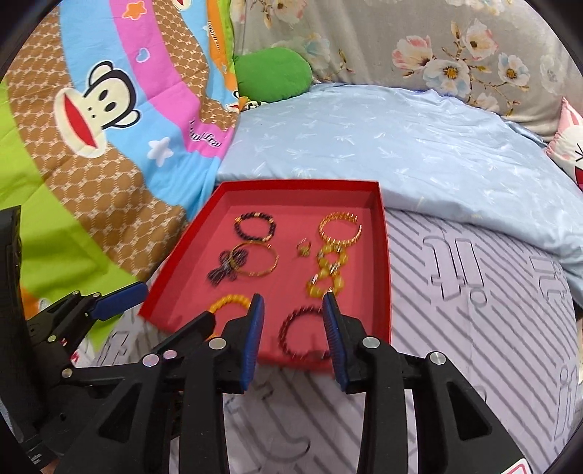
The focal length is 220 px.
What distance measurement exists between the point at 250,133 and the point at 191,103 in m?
0.172

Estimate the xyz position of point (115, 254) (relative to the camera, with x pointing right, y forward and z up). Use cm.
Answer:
(-28.9, 28.6, -1.5)

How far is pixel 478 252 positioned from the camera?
0.759 ft

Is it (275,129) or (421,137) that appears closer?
(421,137)

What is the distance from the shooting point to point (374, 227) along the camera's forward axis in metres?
0.280

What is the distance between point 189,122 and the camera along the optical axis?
414mm

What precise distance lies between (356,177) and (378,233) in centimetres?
10.5

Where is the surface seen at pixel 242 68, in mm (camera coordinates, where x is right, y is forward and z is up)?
(-198, 677, 702)

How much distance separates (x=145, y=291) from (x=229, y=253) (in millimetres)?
138

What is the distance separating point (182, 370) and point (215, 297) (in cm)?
19.1

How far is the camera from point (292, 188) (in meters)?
0.323

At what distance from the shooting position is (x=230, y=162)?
15.89 inches

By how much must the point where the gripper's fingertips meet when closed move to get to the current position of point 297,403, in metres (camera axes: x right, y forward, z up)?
(0.003, 0.034, -0.101)

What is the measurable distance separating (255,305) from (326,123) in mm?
516

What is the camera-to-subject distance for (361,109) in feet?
1.854

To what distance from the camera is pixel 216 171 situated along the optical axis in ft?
1.289

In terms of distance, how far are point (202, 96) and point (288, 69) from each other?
1.599 feet

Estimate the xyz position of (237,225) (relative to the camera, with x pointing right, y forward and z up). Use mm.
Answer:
(-81, 328, 30)

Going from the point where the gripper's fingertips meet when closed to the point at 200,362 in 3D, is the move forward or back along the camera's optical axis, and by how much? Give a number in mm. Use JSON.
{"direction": "back", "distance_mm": 64}

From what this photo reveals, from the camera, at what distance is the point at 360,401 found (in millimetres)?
155

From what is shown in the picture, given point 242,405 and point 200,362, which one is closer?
point 200,362

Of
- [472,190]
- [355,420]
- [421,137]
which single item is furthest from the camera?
[421,137]

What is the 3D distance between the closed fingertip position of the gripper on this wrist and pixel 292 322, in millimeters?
97

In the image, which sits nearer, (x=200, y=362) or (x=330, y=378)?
(x=200, y=362)

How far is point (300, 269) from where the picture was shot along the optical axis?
0.866 ft

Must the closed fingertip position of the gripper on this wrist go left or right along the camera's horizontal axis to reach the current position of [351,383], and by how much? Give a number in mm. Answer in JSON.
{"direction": "right", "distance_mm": 19}

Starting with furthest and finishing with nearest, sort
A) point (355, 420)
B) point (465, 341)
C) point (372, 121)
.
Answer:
point (372, 121) > point (465, 341) > point (355, 420)
